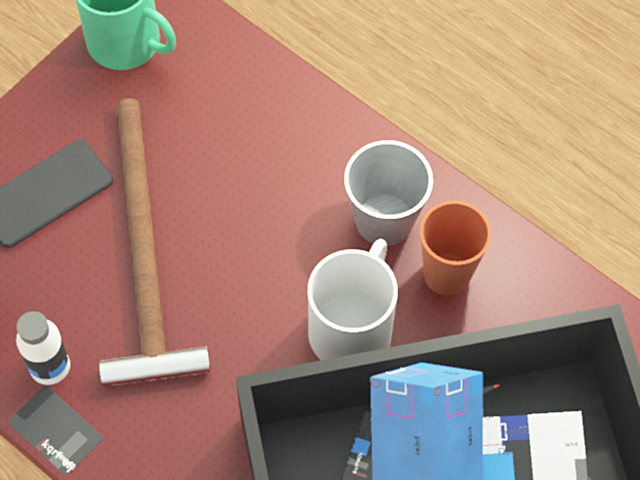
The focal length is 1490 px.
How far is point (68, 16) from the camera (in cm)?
268.7
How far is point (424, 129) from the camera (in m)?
2.589
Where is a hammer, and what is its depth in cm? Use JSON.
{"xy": [145, 273], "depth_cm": 157.0}
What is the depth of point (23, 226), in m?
1.612
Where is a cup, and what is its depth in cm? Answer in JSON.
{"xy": [453, 242], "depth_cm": 158.5}
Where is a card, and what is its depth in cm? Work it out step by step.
Position in the image: (55, 430)
Opposite edges: (27, 403), (85, 456)
Apparent size = √((85 − 27)² + (456 − 403)²) = 79 px
Real size ≈ 8.4 cm
Distance from the camera = focal length × real size / apparent size = 1490 × 8.4 / 79 = 158.4 cm
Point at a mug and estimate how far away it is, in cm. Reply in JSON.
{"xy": [123, 31], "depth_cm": 164.2}
